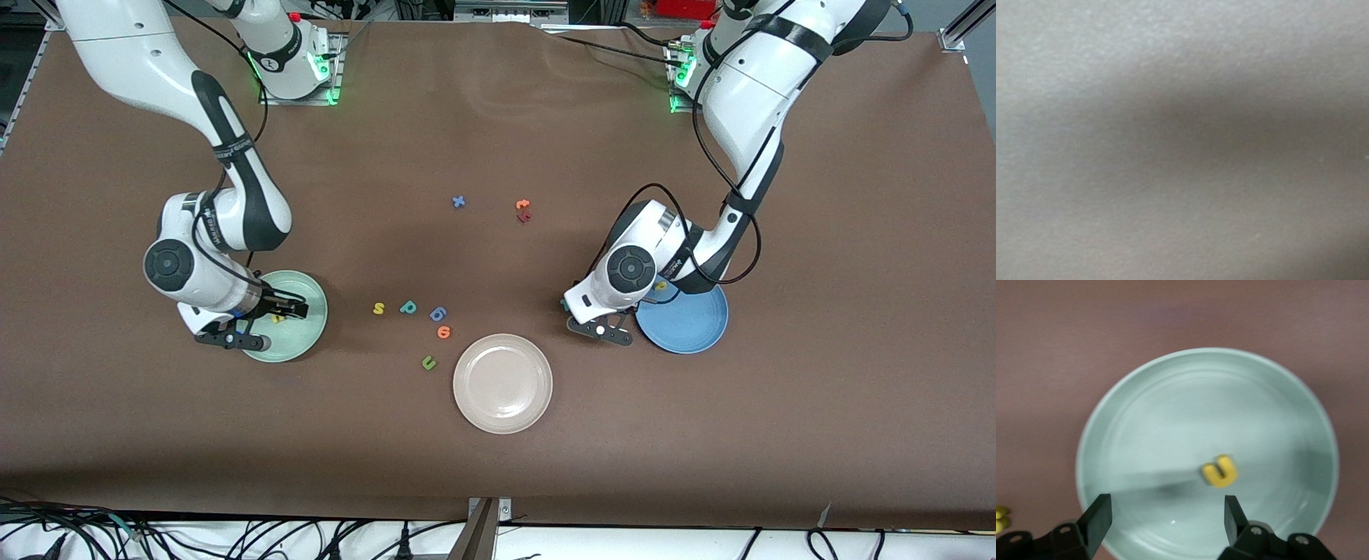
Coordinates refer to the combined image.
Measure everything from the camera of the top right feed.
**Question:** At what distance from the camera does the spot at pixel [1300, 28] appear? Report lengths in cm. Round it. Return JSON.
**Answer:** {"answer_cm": 13}

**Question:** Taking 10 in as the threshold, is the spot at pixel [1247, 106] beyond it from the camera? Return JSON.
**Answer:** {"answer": false}

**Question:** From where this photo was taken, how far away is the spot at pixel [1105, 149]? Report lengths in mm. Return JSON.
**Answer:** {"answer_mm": 138}

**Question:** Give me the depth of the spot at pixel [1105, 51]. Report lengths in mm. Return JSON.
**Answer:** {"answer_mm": 135}

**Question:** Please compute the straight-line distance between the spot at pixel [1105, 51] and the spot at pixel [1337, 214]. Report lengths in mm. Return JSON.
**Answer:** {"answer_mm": 69}

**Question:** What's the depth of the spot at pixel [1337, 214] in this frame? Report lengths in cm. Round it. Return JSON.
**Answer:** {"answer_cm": 13}

